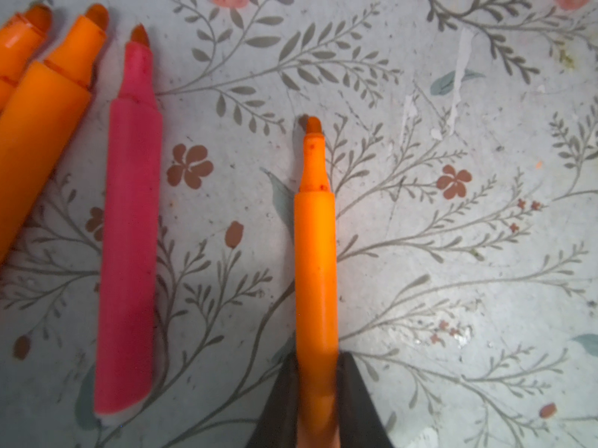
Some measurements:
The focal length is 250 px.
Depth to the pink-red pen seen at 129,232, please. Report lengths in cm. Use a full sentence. The estimated depth of the pink-red pen seen at 129,232 from the camera is 8.6 centimetres.
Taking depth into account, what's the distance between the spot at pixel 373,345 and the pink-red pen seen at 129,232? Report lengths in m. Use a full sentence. A string stretched from the spot at pixel 373,345 to the pink-red pen seen at 129,232 would measure 0.096 metres.
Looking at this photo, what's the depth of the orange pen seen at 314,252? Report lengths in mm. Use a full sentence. The camera is separated from the orange pen seen at 314,252 by 86 millimetres.
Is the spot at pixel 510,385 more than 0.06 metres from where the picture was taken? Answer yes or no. Yes.
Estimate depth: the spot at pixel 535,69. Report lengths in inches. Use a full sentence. The spot at pixel 535,69 is at a depth of 3.9 inches.
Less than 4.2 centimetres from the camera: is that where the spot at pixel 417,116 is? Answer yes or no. No.
